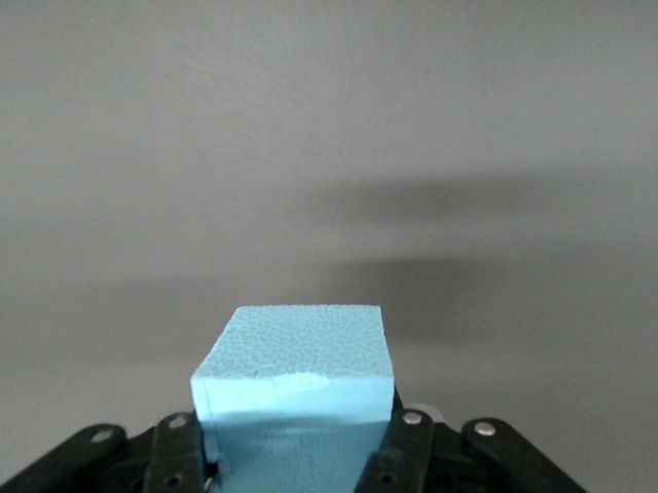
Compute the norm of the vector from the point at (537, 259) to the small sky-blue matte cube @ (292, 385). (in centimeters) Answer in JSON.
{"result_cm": 25.6}
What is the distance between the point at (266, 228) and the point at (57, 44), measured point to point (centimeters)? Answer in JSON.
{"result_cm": 18.9}
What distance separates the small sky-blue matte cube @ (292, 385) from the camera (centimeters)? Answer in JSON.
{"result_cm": 11.0}
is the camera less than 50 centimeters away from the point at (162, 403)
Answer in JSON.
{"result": true}
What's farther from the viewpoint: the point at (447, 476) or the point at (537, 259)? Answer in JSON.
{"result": "point at (537, 259)"}
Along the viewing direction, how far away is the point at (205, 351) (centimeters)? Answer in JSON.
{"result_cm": 33.6}
